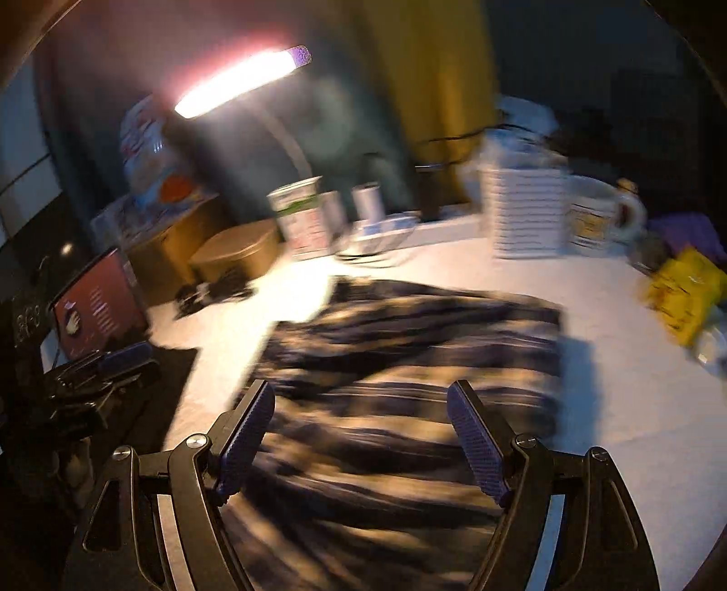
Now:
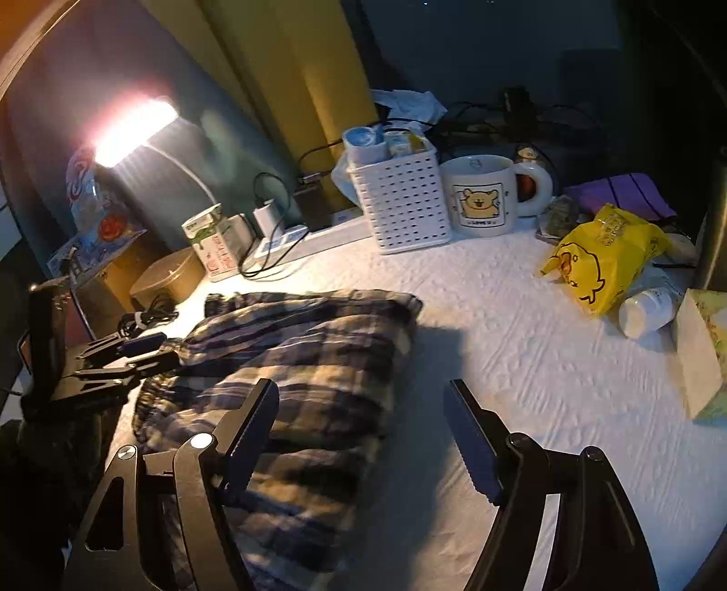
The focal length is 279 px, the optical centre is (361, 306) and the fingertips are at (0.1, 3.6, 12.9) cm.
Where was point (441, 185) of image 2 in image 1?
[564, 202]
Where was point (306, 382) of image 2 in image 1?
[500, 385]
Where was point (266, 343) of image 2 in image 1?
[430, 340]
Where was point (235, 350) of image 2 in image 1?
[391, 344]
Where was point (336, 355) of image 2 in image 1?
[524, 359]
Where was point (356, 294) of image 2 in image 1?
[514, 298]
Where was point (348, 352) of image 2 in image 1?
[534, 357]
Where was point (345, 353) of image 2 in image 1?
[532, 357]
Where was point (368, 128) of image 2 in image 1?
[506, 133]
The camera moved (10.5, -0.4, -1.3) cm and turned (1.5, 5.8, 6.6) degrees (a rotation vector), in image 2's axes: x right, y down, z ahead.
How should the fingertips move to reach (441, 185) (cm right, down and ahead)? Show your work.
Same point in image 1: (564, 202)
Lens distortion: too large to triangulate
Depth by eye ≈ 27.9 cm
Right of the camera ≈ 8.9 cm
Down from the camera ≈ -13.4 cm
From the fingertips = (right, down, depth) - fingertips = (8.9, -13.4, 27.9) - (0.1, 3.6, 12.9) = (8.8, -17.0, 15.0) cm
Between the fingers? no
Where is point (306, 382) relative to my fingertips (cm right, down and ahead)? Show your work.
Same point in image 1: (500, 385)
Lens distortion: too large to triangulate
Depth by eye ≈ 16.4 cm
Right of the camera = (x - centre x) * depth / focal length = (306 - 361) * 16.4 / 279 = -3.2 cm
Down from the camera = (y - centre y) * depth / focal length = (382 - 306) * 16.4 / 279 = 4.5 cm
From the fingertips = (right, down, depth) - fingertips = (-3.2, 4.5, 16.4) - (0.1, 3.6, 12.9) = (-3.3, 0.9, 3.5) cm
Between the fingers? no
